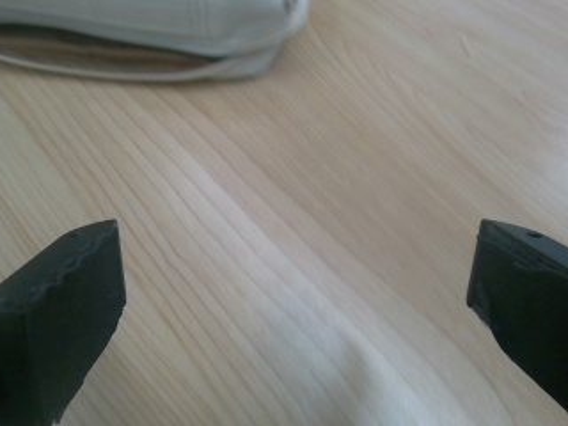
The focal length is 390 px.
Is the distance from the camera to the surface at (272, 38) greater than the distance to the surface at (32, 171)?
Yes.
the camera and the pouch at (118, 27) more than 16 inches apart?
No.
Distance from camera to the surface at (490, 128) minus distance to the surface at (348, 220): what is it? Reply in plain English.
1.3 inches behind.
Calculate the distance from the surface at (457, 208) to the pouch at (118, 27). Reply in plain English.
roughly 7.6 inches
how far away is the surface at (490, 128) from the surface at (32, 171)
Reply in plain English.
~9.1 inches
